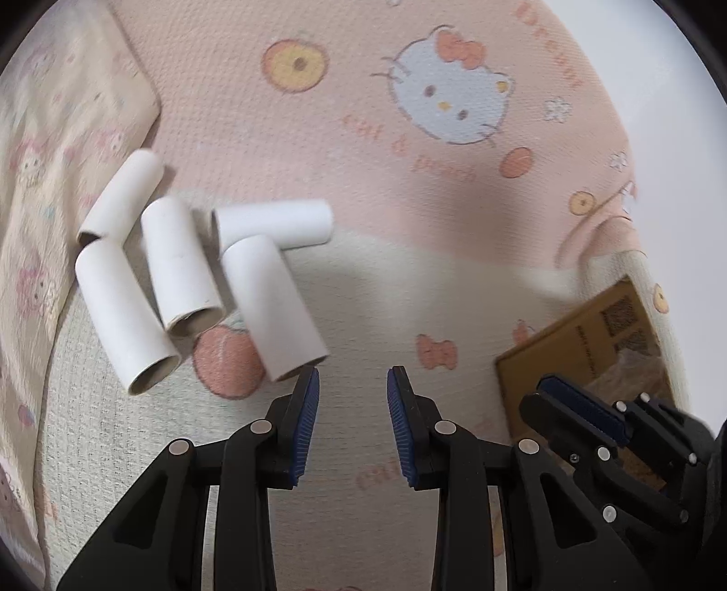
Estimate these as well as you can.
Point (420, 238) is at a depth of 34.9 centimetres.
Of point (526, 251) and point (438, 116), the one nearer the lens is point (438, 116).
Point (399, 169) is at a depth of 32.8 centimetres.
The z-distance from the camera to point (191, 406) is 14.5 centimetres.
